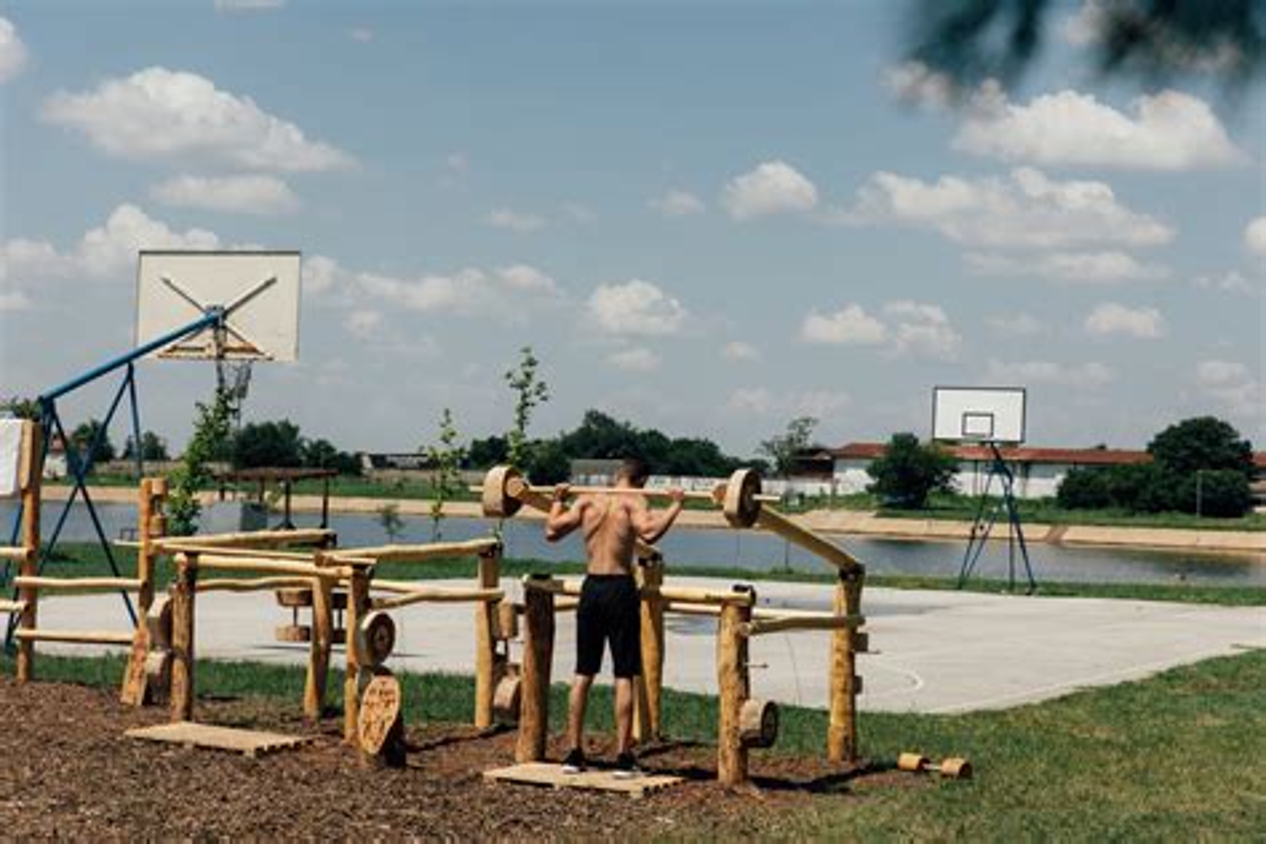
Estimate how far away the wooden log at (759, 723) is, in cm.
1062.5
